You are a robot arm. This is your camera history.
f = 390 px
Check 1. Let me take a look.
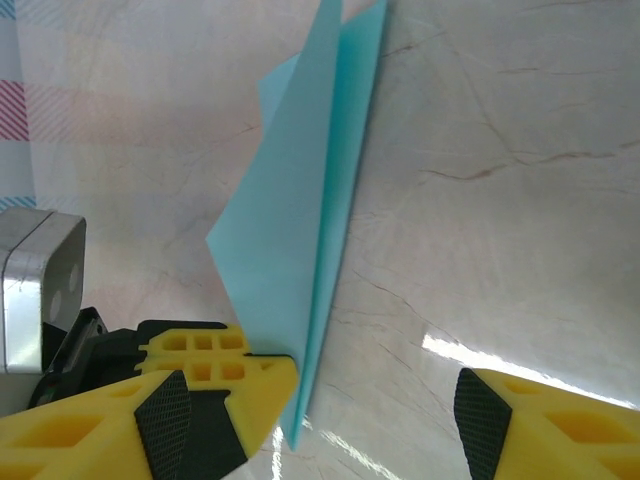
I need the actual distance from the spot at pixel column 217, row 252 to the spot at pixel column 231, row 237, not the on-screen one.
It's about 8 mm.
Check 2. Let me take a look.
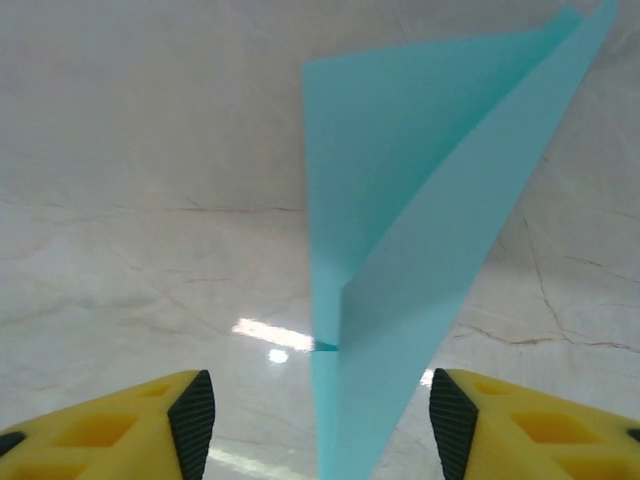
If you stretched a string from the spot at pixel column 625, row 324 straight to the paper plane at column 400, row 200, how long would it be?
It comes to 82 mm.
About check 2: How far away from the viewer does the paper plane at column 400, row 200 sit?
About 132 mm from the camera.
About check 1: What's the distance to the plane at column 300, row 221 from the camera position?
157 mm from the camera.
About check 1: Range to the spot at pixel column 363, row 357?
It's 173 mm away.
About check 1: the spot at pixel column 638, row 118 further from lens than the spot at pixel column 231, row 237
no
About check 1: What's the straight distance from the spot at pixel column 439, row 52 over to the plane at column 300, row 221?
It comes to 78 mm.
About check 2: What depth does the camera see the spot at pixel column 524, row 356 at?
Somewhere near 133 mm.
